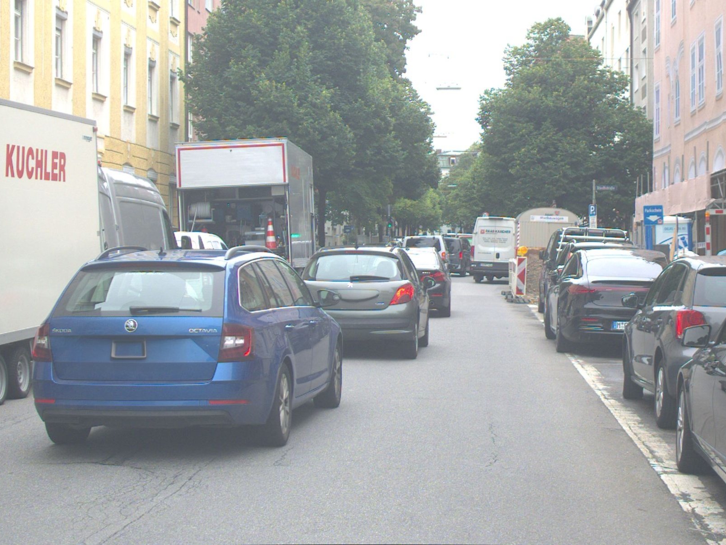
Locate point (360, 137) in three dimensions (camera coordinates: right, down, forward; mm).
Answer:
(-85, -4456, 51880)

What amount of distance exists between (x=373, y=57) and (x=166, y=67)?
7.15m

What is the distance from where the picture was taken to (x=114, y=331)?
1034 centimetres

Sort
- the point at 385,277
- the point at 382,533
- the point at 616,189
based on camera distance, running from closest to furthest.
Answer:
the point at 382,533
the point at 385,277
the point at 616,189

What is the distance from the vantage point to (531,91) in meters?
67.4

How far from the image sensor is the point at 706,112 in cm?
4928

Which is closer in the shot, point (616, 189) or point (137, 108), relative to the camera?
point (137, 108)

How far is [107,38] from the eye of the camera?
147 ft

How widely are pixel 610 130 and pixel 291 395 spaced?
5864 cm

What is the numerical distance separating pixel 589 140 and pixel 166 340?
189 ft

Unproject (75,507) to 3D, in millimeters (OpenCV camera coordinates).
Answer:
(-1670, 1349, 9015)

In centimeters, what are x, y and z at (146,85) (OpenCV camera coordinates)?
(-700, -602, 5027)

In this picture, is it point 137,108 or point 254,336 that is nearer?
point 254,336

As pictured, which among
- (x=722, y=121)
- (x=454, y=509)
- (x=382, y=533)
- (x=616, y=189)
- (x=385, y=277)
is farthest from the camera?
(x=616, y=189)

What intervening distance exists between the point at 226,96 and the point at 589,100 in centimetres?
2040

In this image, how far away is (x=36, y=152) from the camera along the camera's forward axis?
15.3 m

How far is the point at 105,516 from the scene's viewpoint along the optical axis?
8.82 metres

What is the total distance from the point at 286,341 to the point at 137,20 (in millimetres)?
39300

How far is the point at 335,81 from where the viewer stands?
2063 inches

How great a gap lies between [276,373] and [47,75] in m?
29.9

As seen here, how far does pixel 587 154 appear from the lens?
218 ft

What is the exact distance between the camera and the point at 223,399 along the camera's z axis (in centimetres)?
1024

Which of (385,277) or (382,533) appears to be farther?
(385,277)
